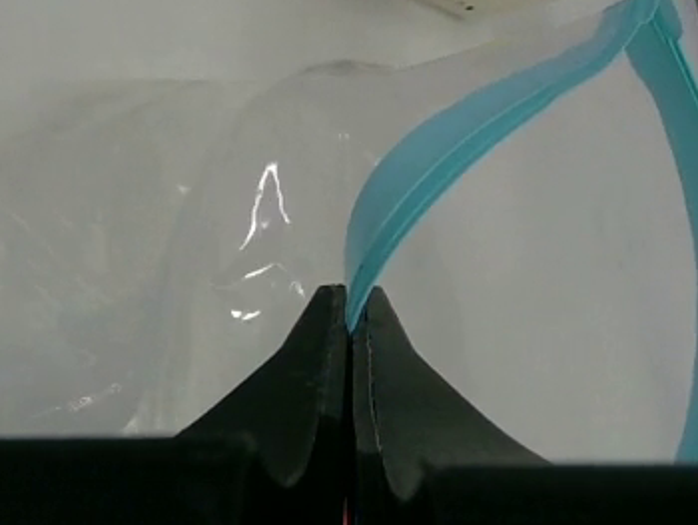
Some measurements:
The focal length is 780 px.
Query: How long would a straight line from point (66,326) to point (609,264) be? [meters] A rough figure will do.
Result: 0.40 m or so.
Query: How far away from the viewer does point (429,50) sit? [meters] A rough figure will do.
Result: Its depth is about 0.51 m.
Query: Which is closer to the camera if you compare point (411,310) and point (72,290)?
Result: It looks like point (72,290) is nearer.
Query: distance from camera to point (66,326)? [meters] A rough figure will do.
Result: It's 0.30 m away.
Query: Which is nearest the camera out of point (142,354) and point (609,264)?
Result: Going with point (142,354).
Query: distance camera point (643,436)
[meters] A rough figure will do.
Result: I'd say 0.53 m.
